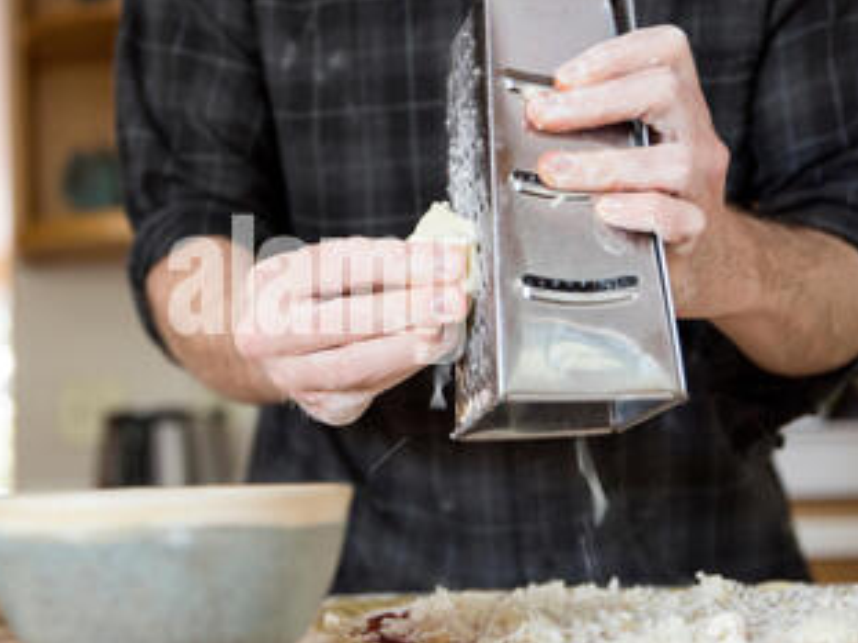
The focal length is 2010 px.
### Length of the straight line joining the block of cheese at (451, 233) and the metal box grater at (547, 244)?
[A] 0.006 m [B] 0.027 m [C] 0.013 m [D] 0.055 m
D

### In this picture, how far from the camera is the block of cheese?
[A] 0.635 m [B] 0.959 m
B

